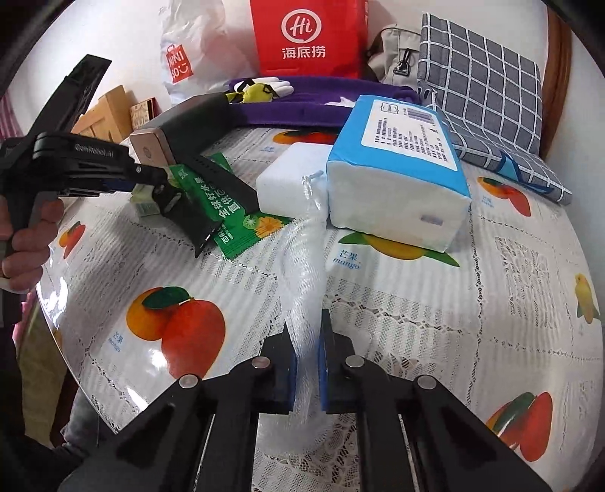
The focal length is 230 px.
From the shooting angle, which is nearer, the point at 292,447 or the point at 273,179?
the point at 292,447

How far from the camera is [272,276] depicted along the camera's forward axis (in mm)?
143

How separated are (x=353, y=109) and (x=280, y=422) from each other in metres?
0.229

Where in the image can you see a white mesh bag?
(302, 287)

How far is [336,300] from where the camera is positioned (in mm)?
132

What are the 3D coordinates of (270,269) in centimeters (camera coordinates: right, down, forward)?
(-2.3, 0.8, 14.6)

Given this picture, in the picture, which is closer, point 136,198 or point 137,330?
point 137,330

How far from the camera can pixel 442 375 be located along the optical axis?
0.328 ft

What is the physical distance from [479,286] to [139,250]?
0.268 m

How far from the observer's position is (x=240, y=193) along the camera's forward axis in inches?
6.73

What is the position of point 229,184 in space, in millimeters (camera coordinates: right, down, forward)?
(-64, -60, 176)

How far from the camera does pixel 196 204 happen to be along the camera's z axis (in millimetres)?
169

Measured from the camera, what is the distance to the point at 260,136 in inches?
10.41

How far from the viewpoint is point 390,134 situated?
13.6 cm

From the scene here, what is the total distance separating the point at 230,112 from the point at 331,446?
0.361m

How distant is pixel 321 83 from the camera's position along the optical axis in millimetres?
363

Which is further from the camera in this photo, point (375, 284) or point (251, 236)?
point (251, 236)

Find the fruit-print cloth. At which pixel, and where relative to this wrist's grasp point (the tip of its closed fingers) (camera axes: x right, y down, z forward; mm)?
(472, 302), offset (106, -7, -7)

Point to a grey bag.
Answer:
(393,49)

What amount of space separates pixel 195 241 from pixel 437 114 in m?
0.254
